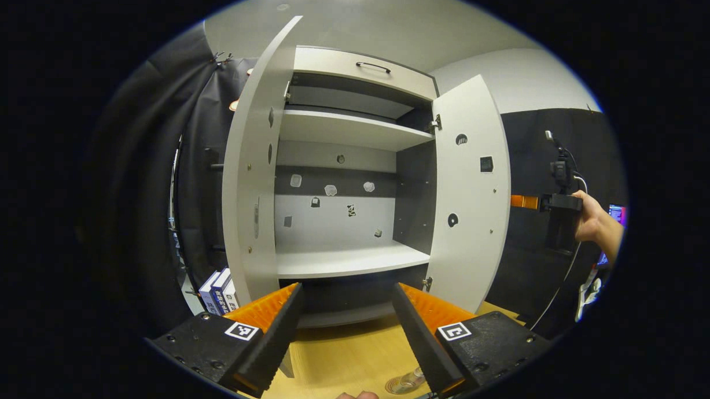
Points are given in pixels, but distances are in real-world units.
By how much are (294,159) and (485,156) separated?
23.68 inches

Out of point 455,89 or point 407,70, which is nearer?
point 455,89

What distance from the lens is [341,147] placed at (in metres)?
0.687

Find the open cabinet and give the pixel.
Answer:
(350, 162)

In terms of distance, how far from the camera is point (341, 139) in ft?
2.014

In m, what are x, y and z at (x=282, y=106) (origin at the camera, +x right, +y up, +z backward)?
(-0.153, 0.228, -0.328)

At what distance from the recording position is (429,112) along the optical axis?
1.741ft

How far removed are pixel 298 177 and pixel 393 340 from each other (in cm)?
73.2

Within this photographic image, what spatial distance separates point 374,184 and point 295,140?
36.0 centimetres

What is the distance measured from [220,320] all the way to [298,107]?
761 millimetres

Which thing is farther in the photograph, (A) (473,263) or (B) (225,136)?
(B) (225,136)

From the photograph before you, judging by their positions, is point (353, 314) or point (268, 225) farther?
point (353, 314)

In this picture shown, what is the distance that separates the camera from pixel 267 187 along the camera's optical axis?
0.915 ft

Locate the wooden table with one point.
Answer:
(345,359)

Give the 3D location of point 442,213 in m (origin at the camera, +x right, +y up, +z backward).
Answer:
(0.251, -0.042, -0.488)

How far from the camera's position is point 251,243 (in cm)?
17.9

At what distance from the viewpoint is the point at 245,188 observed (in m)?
0.159

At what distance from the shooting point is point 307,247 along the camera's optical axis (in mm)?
607

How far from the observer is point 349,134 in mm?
562
